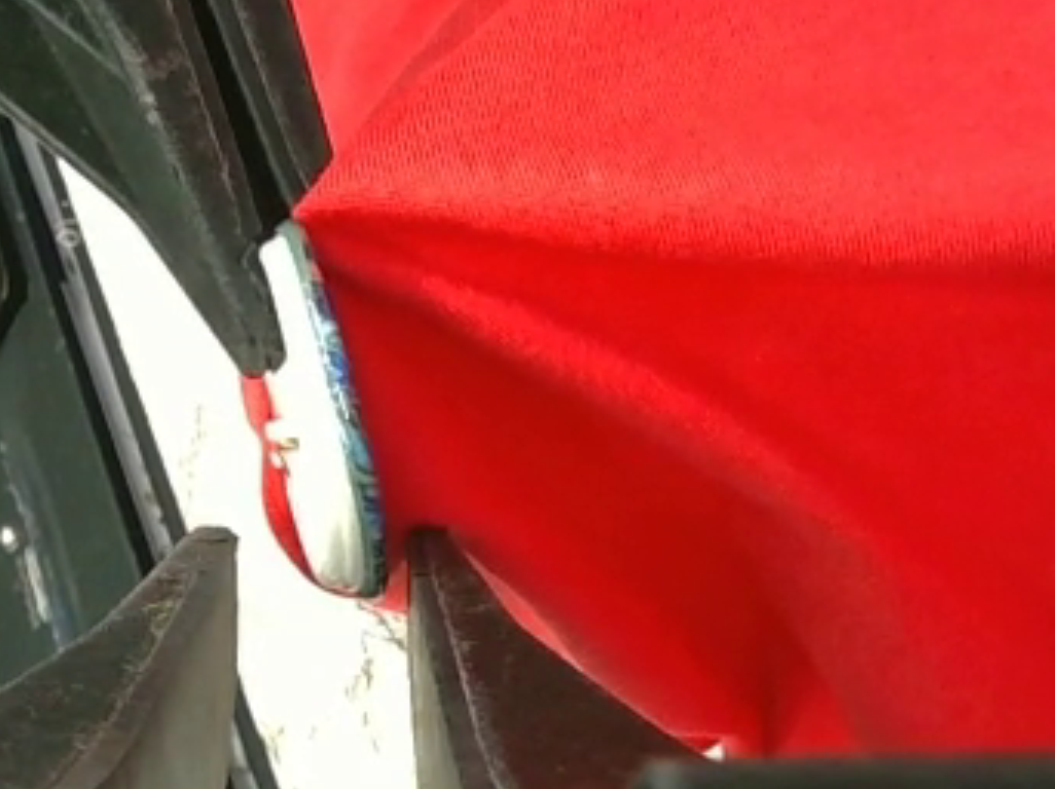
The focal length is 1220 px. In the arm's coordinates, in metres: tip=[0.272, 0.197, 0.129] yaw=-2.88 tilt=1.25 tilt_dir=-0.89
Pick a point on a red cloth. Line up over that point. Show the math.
Red cloth: at (825, 220)
Going straight down, the gripper lands at: (320, 555)
Error right in the image ≈ 0.049 m
Error up in the image ≈ 0.038 m
Image right, in the arm's axes = (cos(yaw), sin(yaw)) = (cos(-2.88), sin(-2.88)) = (-0.966, -0.259)
Image up, in the arm's axes = (-sin(yaw), cos(yaw)) = (0.259, -0.966)
Move = error right · image right + error up · image up = 0.049 · (-0.966, -0.259) + 0.038 · (0.259, -0.966) = (-0.037, -0.049) m
Target = tip + move = (0.272, 0.197) + (-0.037, -0.049) = (0.235, 0.148) m
Length of the move = √((-0.037)² + (-0.049)²) = 0.061 m
Lined up before the move (within 0.02 m)? 0.061 ≥ 0.02, so no
